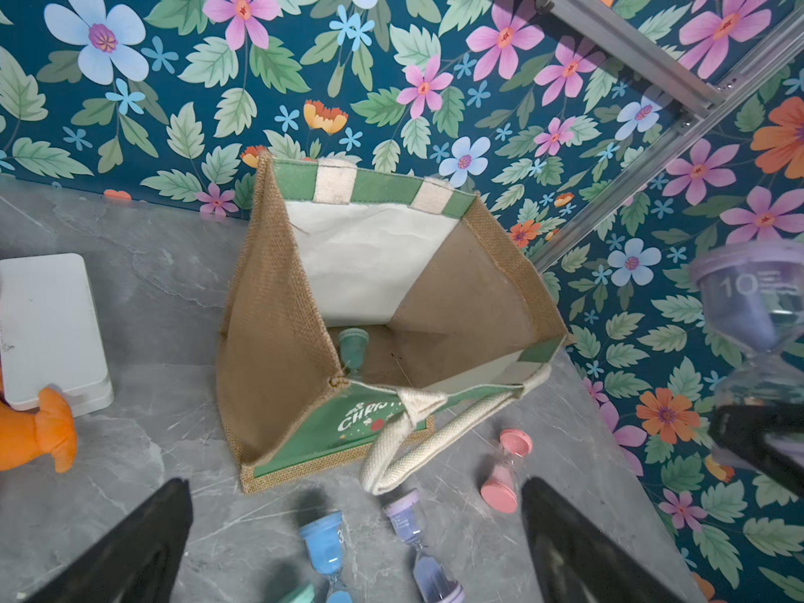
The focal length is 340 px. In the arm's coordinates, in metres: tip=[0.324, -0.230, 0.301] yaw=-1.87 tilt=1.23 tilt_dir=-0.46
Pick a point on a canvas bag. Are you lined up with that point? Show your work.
Canvas bag: at (389, 254)
Going straight down, the gripper lands at: (225, 580)
Gap right in the image ≈ 0.097 m
Gap up in the image ≈ 0.287 m
Image right, in the arm's axes = (cos(yaw), sin(yaw)) = (cos(-1.87), sin(-1.87)) = (-0.295, -0.956)
Image up, in the arm's axes = (-sin(yaw), cos(yaw)) = (0.956, -0.295)
Move = gap right * image right + gap up * image up = 0.097 * (-0.295, -0.956) + 0.287 * (0.956, -0.295) = (0.246, -0.177) m
New position = tip + move = (0.324, -0.230) + (0.246, -0.177) = (0.570, -0.407) m
Length of the move = sqrt(0.246^2 + (-0.177)^2) = 0.303 m
Lined up (within 0.02 m)? 0.303 >= 0.02, so no
